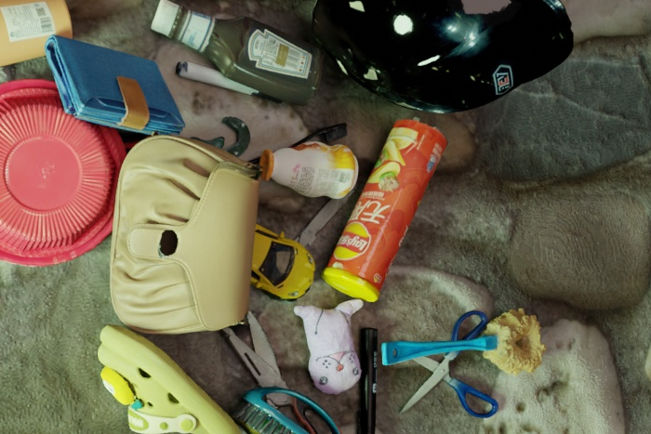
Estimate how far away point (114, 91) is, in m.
0.85
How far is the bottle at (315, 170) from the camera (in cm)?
97.1
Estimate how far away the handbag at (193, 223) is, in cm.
86.7
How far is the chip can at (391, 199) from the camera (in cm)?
99.9
